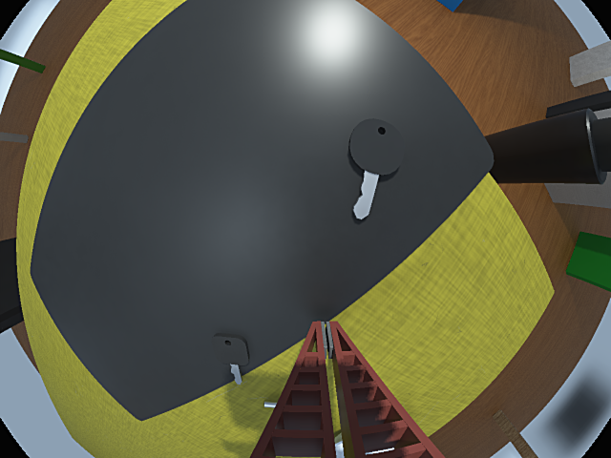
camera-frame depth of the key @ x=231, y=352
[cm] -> ~11.5 cm
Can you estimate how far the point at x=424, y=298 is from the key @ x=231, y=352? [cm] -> ~11.9 cm
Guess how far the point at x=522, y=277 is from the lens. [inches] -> ~4.4 in
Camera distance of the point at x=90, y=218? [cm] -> ~10.7 cm
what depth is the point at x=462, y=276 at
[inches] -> ~4.4 in
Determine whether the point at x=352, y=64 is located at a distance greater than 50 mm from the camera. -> Yes
